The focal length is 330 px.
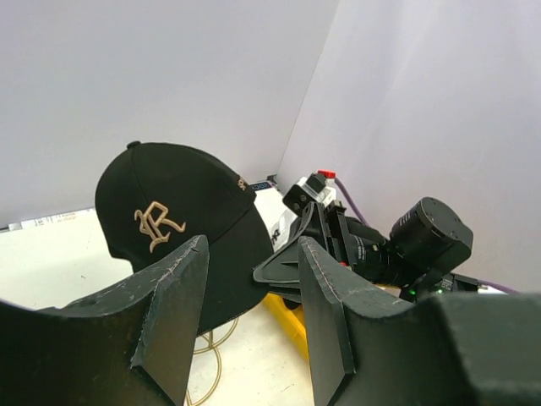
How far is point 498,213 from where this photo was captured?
643 mm

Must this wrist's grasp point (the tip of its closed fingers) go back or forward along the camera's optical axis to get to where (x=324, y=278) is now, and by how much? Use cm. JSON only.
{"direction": "back", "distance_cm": 5.5}

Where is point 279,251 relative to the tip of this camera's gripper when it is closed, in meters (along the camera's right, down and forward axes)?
(0.021, 0.029, 0.183)

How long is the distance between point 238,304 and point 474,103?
2.045 feet

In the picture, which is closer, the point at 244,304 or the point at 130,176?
the point at 244,304

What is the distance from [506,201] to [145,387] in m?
0.74

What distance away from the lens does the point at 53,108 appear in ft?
2.02

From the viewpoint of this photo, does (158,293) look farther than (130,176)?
No

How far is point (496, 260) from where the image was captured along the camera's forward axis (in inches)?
26.04

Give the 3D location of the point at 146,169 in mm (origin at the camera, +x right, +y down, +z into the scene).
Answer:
(-121, -38, 341)

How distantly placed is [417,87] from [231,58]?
1.379ft

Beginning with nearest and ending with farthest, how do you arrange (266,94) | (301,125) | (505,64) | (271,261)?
(271,261) → (505,64) → (266,94) → (301,125)

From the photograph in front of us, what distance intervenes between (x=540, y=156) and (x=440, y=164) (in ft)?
0.56

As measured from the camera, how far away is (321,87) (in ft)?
3.03

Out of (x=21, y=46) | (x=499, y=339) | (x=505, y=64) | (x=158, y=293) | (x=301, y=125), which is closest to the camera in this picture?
(x=499, y=339)

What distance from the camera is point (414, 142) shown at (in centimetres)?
74.7

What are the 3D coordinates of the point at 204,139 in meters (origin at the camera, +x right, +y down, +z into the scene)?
(-0.155, -0.175, 0.870)

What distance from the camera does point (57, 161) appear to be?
68.3 centimetres

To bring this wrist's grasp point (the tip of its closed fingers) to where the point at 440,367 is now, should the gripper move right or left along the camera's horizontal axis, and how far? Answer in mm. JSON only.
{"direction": "right", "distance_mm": 25}

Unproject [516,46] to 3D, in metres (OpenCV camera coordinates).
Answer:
(0.442, -0.278, 0.574)

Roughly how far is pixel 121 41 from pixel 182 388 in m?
0.66

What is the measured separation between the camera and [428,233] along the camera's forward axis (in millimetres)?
326

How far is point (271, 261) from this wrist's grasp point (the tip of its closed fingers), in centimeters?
17.9

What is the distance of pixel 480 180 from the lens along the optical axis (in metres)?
0.66

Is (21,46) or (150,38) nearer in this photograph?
(21,46)

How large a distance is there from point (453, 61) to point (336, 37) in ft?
1.02

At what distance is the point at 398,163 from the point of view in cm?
78.6
